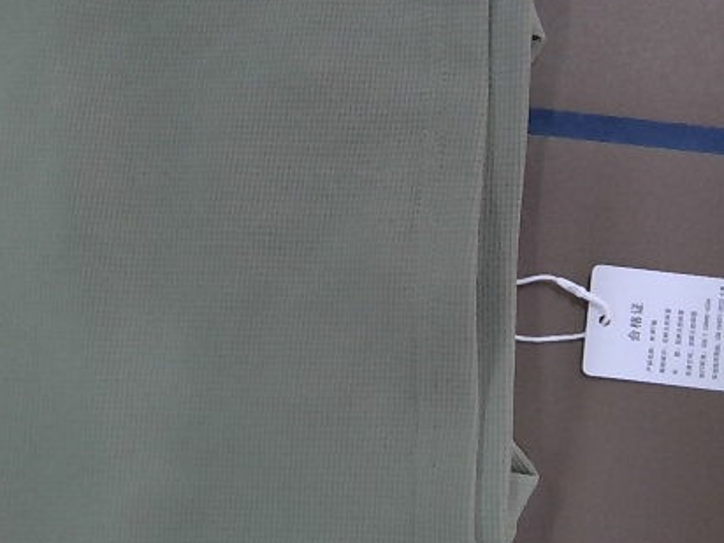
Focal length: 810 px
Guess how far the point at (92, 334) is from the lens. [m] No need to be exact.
0.31 metres.

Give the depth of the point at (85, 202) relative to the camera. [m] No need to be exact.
0.31 metres.

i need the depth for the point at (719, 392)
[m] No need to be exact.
0.28 metres.

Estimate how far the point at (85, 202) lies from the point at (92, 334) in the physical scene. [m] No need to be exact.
0.05 metres.

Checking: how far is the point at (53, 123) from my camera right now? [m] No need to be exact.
0.31 metres.

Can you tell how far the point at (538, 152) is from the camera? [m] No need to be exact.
0.30 metres.

